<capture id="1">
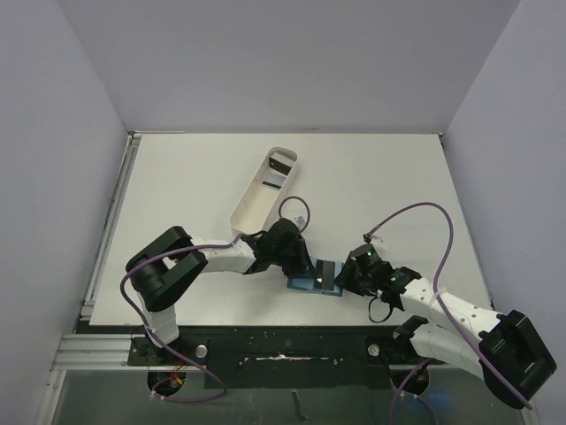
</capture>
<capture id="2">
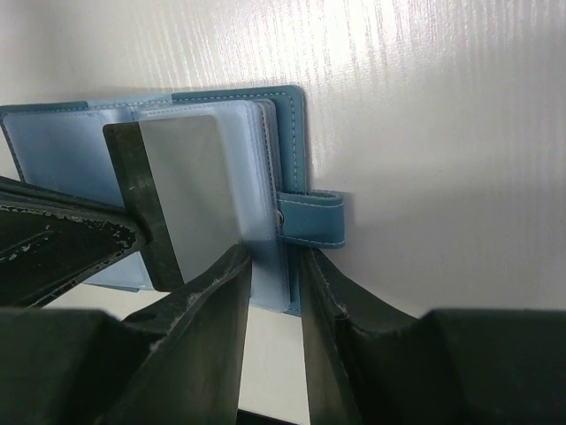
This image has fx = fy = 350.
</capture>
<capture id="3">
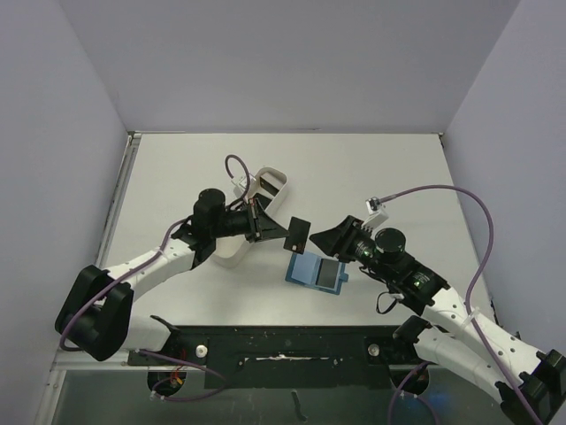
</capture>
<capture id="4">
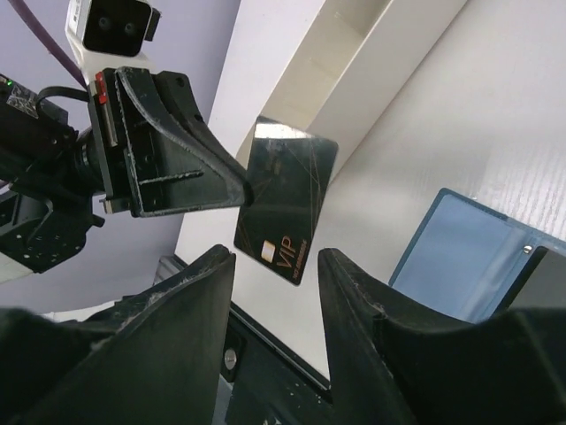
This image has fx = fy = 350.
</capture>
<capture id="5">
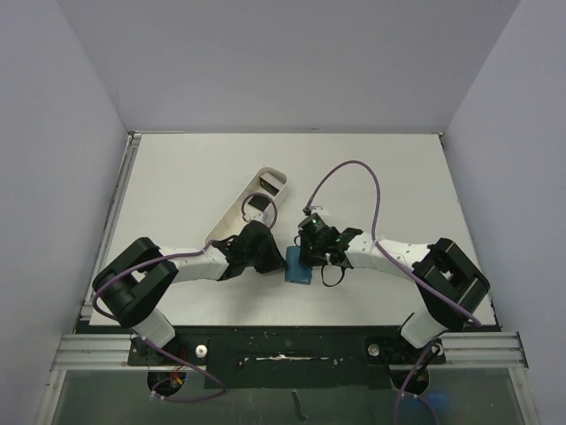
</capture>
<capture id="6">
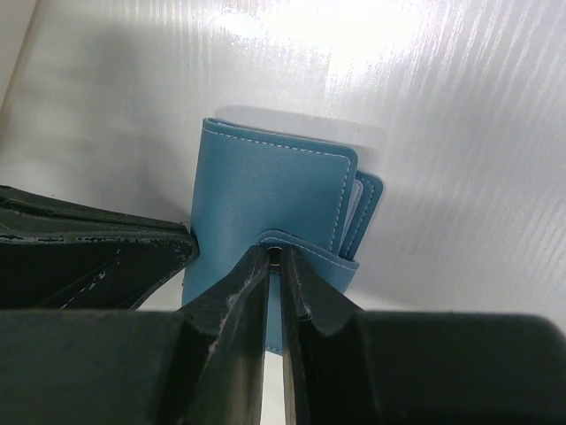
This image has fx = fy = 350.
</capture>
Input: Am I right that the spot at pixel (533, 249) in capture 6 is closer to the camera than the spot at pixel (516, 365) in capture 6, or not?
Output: No.
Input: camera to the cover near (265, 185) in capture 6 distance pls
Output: 0.142 meters.
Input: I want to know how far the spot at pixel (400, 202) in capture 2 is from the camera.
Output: 0.128 meters.
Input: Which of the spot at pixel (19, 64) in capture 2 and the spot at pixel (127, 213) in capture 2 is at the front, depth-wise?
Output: The spot at pixel (127, 213) in capture 2.
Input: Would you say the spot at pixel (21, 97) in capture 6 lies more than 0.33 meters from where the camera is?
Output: No.
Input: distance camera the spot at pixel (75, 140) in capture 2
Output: 0.159 meters.
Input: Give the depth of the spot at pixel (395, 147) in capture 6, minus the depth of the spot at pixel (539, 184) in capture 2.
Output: 0.028 meters.
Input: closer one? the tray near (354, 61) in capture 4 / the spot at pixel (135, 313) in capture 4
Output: The spot at pixel (135, 313) in capture 4.
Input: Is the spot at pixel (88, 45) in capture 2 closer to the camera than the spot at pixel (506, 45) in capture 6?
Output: No.
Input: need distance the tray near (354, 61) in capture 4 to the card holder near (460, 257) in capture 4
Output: 0.194 meters.
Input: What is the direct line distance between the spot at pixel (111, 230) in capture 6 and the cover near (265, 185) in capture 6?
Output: 0.062 meters.
